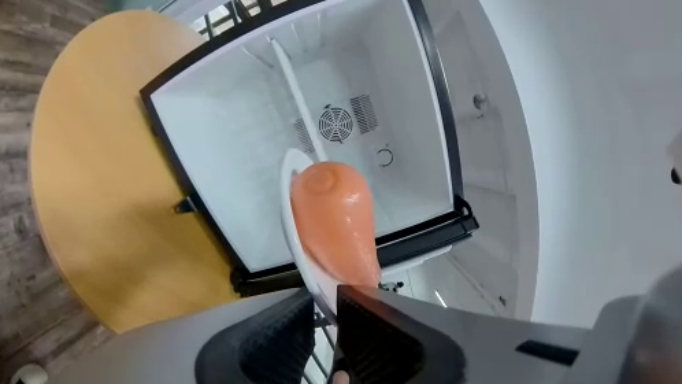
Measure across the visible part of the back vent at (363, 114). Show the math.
True size ≈ 8.9 cm
Edge pixels: (358, 96), (369, 131)
Apparent size = sqrt((369 - 358)^2 + (131 - 96)^2) = 37 px
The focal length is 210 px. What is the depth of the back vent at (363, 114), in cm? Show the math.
Depth = focal length * true size / apparent size = 210 * 8.9 / 37 = 50.5 cm
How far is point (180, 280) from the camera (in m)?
0.274
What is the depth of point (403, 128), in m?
0.430
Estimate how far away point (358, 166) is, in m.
0.528
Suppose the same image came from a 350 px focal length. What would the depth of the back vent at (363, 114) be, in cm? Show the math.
Depth = focal length * true size / apparent size = 350 * 8.9 / 37 = 84.2 cm
